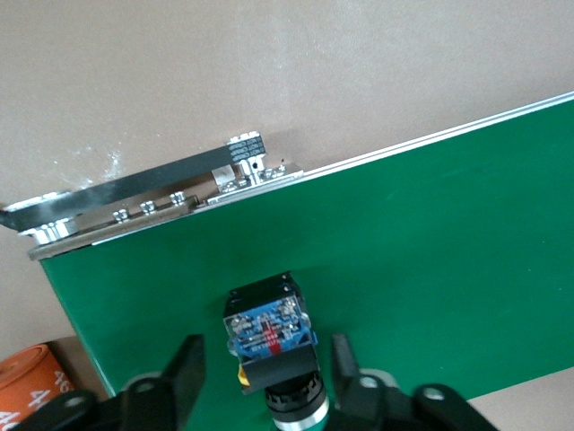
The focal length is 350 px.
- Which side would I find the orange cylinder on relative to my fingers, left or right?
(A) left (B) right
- (A) left
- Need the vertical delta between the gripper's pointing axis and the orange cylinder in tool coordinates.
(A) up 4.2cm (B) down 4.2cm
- (B) down 4.2cm
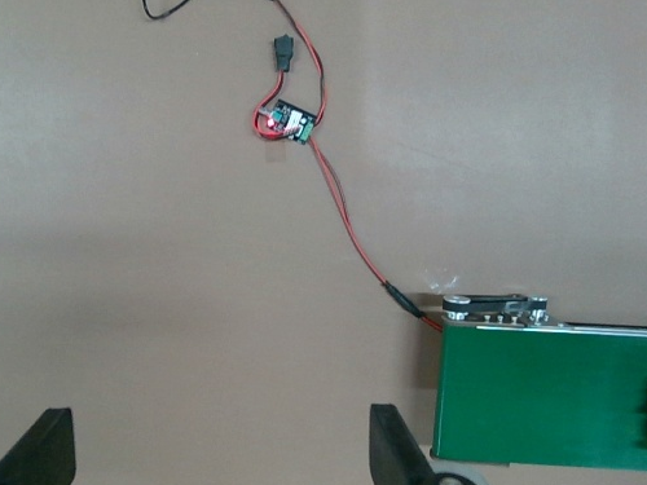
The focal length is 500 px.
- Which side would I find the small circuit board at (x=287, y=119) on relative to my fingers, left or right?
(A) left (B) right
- (B) right
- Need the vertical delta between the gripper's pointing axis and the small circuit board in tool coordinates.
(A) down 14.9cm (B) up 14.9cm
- (B) up 14.9cm
